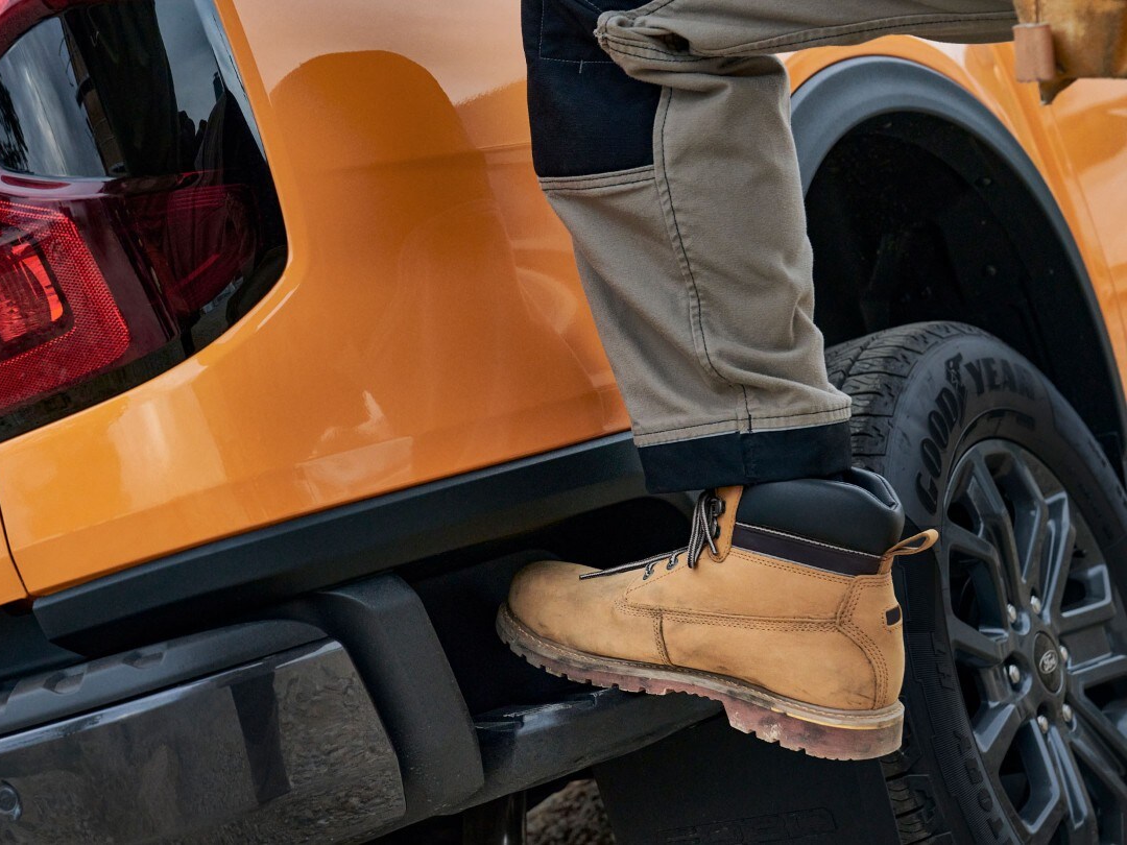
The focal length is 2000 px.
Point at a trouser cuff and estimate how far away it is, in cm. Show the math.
Position in the image: (747, 457)
Endpoints: (642, 469), (849, 447)
Size in the image = √((849 − 642)² + (469 − 447)²) = 208 px
Real size ≈ 15.0 cm
Depth = focal length × real size / size in the image = 2000 × 15.0 / 208 = 144.2 cm
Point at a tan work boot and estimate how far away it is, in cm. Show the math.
Position in the image: (745, 616)
Endpoints: (496, 621), (898, 612)
Size in the image = √((898 − 496)² + (621 − 612)²) = 402 px
Real size ≈ 29.4 cm
Depth = focal length × real size / size in the image = 2000 × 29.4 / 402 = 146.3 cm
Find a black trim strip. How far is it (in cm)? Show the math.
Position in the image: (340, 546)
Endpoints: (43, 627), (638, 460)
Size in the image = √((638 − 43)² + (627 − 460)²) = 618 px
Real size ≈ 44.6 cm
Depth = focal length × real size / size in the image = 2000 × 44.6 / 618 = 144.3 cm
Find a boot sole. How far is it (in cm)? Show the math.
Position in the image: (724, 691)
Endpoints: (496, 630), (898, 745)
Size in the image = √((898 − 496)² + (745 − 630)²) = 418 px
Real size ≈ 31.0 cm
Depth = focal length × real size / size in the image = 2000 × 31.0 / 418 = 148.3 cm
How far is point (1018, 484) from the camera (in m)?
1.915
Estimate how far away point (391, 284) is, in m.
1.452
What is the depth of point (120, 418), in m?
1.413
